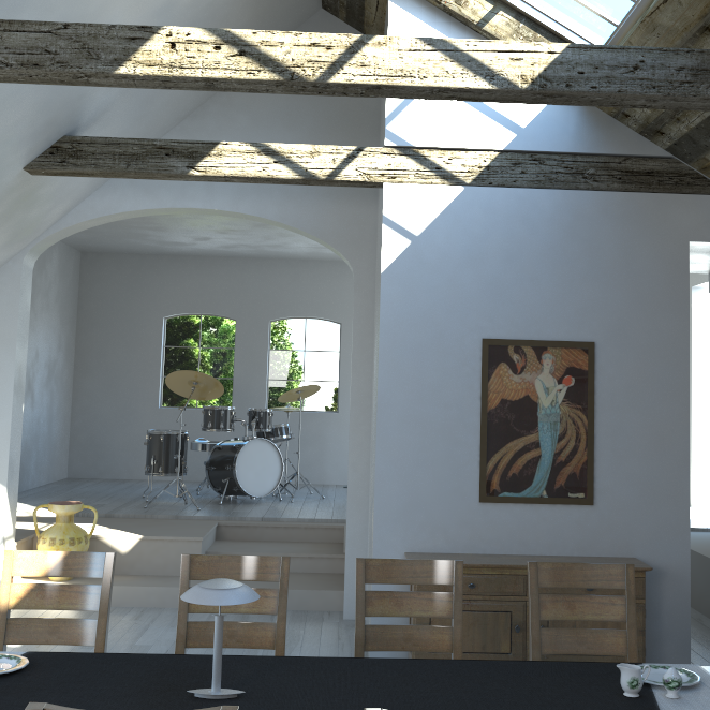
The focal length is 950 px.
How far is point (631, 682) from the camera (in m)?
3.12
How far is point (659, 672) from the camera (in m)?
3.32
